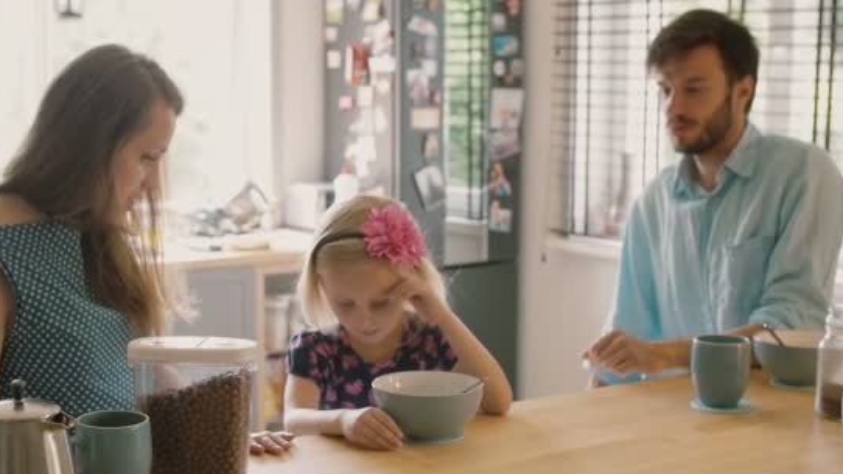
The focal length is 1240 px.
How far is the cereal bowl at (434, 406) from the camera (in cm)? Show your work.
Edge pixels: (372, 393), (482, 393)
Physical size: about 16.4 cm
Size in the image = 482 - 372 = 110 px
Depth = focal length * physical size / size in the image = 1240 * 16.4 / 110 = 184.9 cm
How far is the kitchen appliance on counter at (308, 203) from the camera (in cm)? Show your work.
Edge pixels: (284, 203), (333, 203)
Physical size: about 17.7 cm
Size in the image = 333 - 284 = 49 px
Depth = focal length * physical size / size in the image = 1240 * 17.7 / 49 = 447.9 cm
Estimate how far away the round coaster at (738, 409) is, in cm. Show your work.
Edge pixels: (690, 406), (754, 406)
Physical size: about 10.8 cm
Size in the image = 754 - 690 = 64 px
Depth = focal length * physical size / size in the image = 1240 * 10.8 / 64 = 209.2 cm
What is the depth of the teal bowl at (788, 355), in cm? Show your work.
Edge pixels: (754, 352), (817, 352)
Physical size: about 11.4 cm
Size in the image = 817 - 754 = 63 px
Depth = focal length * physical size / size in the image = 1240 * 11.4 / 63 = 224.4 cm
